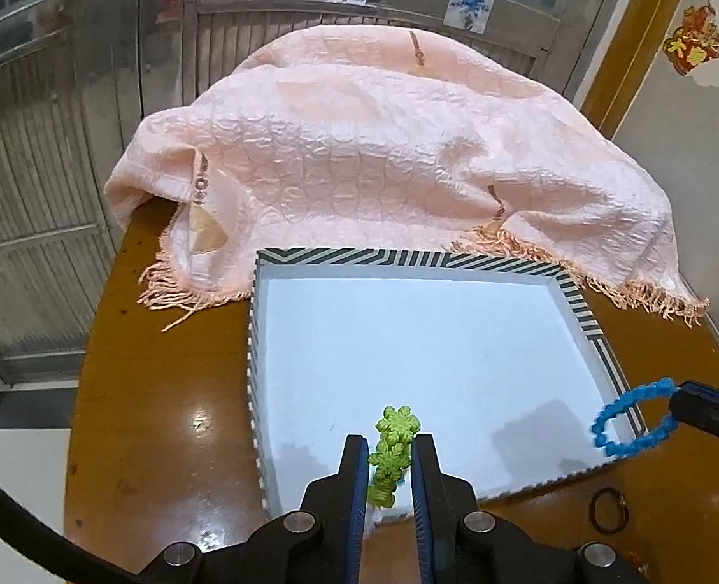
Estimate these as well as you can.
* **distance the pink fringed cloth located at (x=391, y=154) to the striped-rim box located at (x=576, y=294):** 242 millimetres
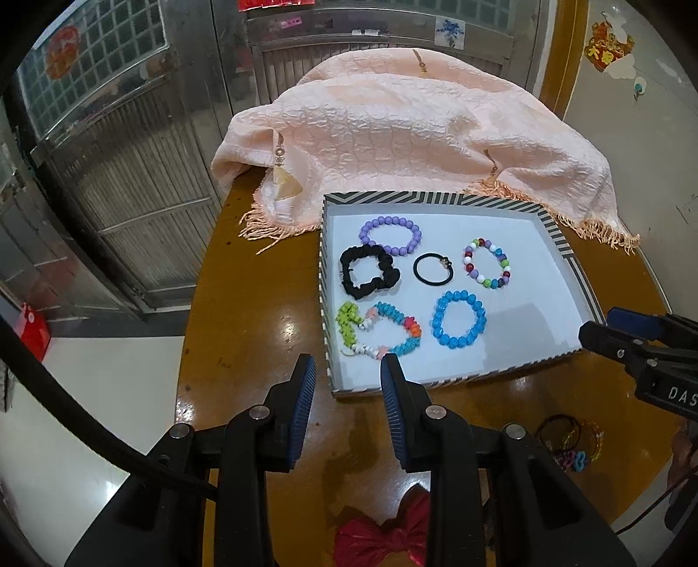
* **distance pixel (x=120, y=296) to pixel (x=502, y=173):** 1524 millimetres
